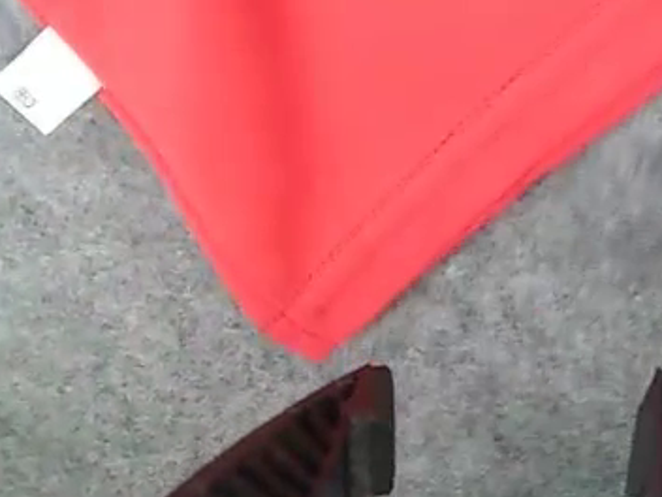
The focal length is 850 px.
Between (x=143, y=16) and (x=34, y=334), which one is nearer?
(x=143, y=16)

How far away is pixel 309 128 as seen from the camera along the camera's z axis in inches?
7.55

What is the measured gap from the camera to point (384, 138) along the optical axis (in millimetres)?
191

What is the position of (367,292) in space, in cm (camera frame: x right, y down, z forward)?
(0.9, 1.1, 20.6)

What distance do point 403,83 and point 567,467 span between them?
11.3 centimetres

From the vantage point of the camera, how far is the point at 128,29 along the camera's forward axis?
0.615 ft

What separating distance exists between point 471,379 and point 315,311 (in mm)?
43

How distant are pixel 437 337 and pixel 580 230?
0.04m

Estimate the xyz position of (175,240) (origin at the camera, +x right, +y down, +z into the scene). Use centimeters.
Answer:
(-3.6, -0.2, 20.5)

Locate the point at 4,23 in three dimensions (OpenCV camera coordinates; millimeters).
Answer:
(-67, -47, 190)

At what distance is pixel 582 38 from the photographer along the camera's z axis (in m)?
0.18

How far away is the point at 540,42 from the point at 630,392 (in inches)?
3.69

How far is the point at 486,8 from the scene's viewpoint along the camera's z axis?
0.18 metres

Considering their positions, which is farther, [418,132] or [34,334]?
[34,334]

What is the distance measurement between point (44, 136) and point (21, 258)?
0.03m

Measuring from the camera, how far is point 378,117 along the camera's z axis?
18.9cm

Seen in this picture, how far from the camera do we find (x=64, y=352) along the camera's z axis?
8.59 inches

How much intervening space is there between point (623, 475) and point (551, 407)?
0.100ft

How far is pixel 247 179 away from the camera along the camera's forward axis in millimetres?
198

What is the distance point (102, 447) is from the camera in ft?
0.74
